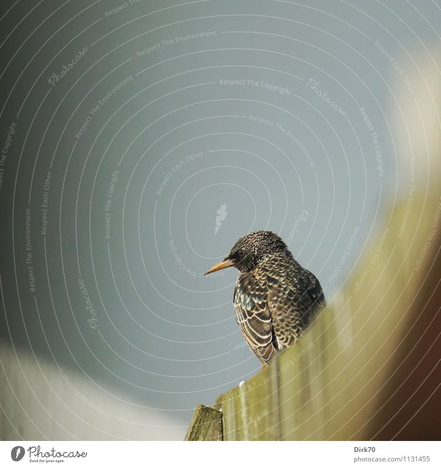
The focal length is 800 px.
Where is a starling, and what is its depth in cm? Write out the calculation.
Pixel: (270, 293)
Edges: (255, 231), (284, 348)
Apparent size = √((284 - 255)² + (348 - 231)²) = 121 px
Real size ≈ 11.5 cm
Distance from the camera = focal length × real size / apparent size = 800 × 11.5 / 121 = 76.0 cm
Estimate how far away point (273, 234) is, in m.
0.808
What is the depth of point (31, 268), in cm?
84.2
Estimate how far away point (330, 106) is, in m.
0.829
